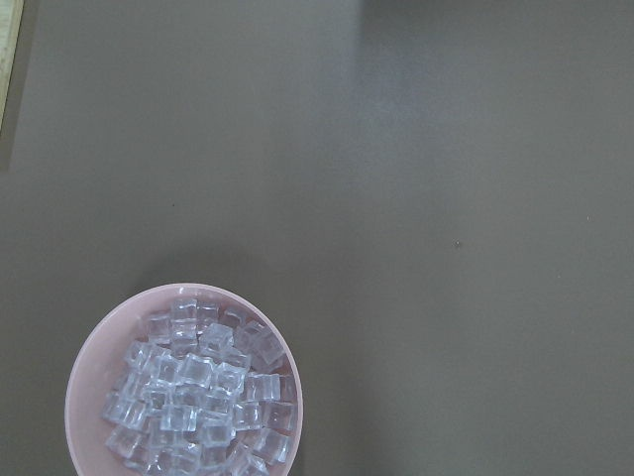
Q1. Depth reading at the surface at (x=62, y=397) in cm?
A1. 47.9 centimeters

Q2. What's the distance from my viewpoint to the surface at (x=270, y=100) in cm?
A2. 50.5 centimeters

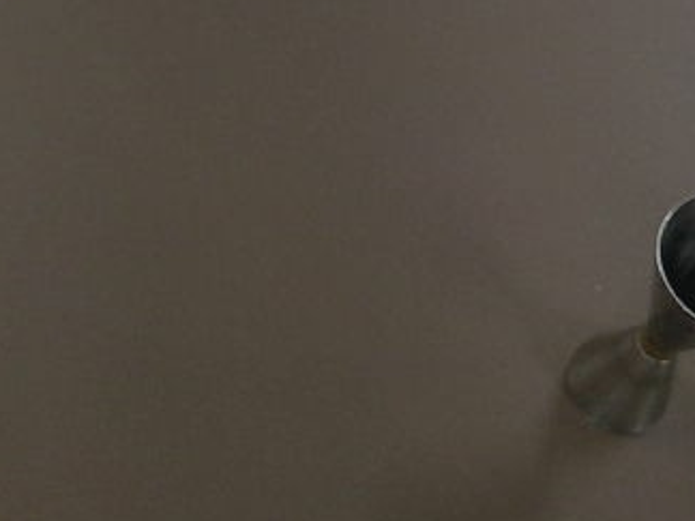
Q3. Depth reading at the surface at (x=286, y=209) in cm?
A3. 41.6 centimeters

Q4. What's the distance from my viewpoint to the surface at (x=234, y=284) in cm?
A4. 40.1 centimeters

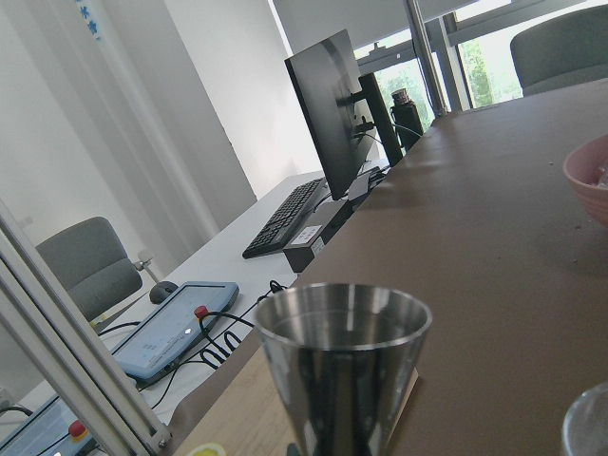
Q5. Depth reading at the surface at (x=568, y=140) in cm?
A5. 86.8 centimeters

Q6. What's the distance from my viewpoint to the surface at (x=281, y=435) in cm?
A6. 47.7 centimeters

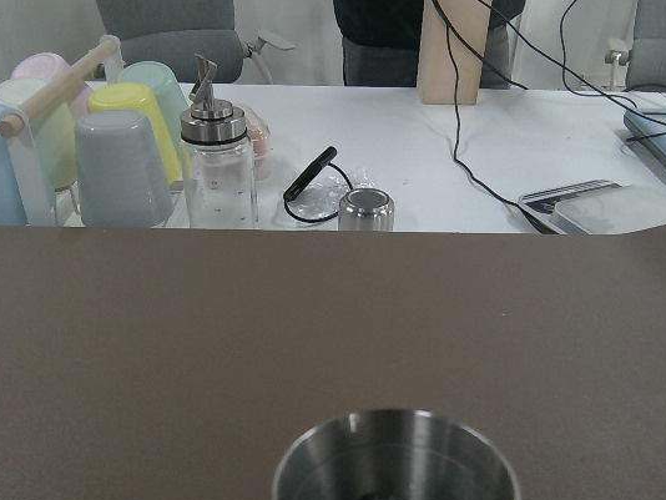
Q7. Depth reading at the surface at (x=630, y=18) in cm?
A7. 220.5 centimeters

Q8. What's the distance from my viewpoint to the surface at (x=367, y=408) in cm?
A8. 29.3 centimeters

